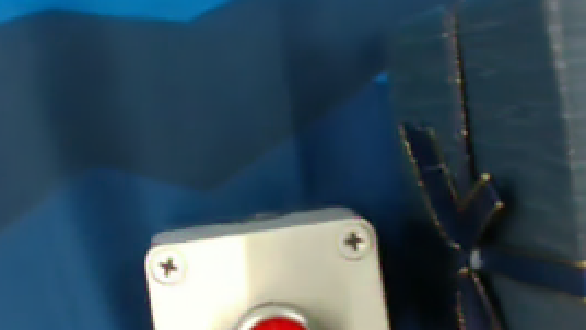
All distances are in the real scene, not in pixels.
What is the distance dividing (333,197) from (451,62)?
96mm

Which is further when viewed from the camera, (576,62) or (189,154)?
(189,154)

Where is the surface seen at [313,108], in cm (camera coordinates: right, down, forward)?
(0.8, -2.2, 39.1)

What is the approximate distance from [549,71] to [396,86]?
129mm

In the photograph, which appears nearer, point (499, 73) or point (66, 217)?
point (499, 73)

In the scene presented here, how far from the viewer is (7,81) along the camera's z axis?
379mm

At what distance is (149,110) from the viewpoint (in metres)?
0.385

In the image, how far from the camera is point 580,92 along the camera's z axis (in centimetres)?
24.9

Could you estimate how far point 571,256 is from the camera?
0.254 metres

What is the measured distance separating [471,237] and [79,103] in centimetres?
16.4

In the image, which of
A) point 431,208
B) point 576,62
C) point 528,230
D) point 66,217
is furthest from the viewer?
point 66,217

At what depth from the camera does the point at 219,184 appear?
389 mm

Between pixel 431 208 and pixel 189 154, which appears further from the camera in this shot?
pixel 189 154

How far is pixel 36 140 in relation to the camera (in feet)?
1.249

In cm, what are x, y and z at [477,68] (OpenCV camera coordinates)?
(5.3, -2.8, 29.7)

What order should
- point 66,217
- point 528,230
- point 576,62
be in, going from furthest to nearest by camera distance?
point 66,217 → point 528,230 → point 576,62

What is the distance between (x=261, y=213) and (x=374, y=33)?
83 millimetres

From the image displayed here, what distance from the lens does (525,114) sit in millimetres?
268

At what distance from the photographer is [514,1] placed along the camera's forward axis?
265 mm

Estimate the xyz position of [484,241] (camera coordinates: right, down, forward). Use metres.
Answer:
(0.056, 0.023, 0.306)

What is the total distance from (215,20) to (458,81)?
11.4 cm

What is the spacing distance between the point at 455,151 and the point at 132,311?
145 millimetres

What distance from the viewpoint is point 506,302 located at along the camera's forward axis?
29.7 centimetres
